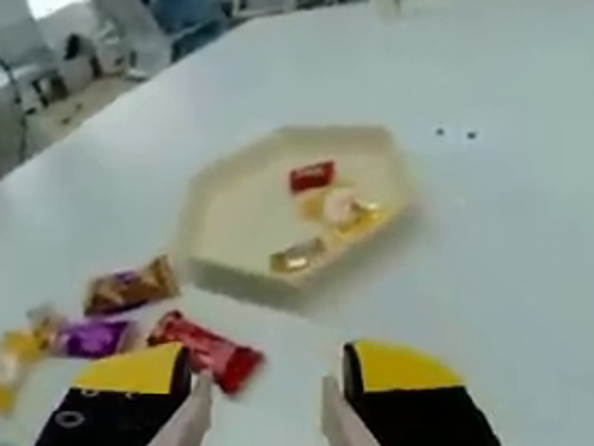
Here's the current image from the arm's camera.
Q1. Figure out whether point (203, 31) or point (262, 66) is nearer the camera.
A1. Point (262, 66)

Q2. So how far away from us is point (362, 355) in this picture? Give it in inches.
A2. 4.1 inches

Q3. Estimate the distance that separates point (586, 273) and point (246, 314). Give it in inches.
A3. 9.1 inches

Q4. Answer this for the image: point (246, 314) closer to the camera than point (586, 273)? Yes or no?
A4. No

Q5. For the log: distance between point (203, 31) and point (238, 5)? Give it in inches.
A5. 26.4 inches

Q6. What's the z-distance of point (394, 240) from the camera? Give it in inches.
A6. 13.5 inches

